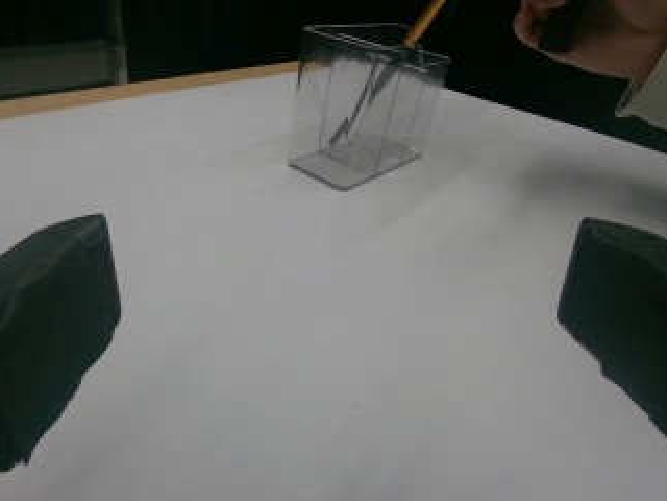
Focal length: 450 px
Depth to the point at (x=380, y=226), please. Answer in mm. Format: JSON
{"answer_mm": 309}
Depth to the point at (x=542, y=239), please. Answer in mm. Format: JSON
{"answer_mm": 332}
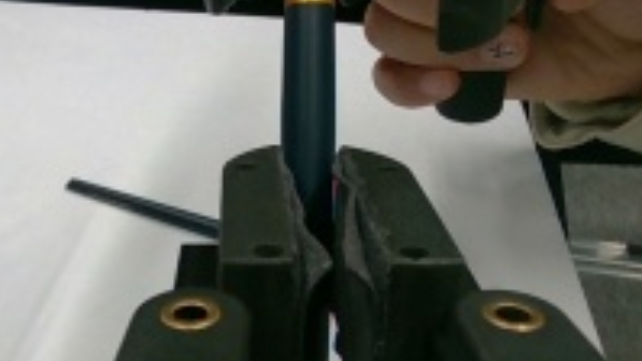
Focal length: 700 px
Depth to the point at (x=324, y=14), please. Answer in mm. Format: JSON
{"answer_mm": 105}
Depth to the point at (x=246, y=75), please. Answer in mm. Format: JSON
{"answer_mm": 430}
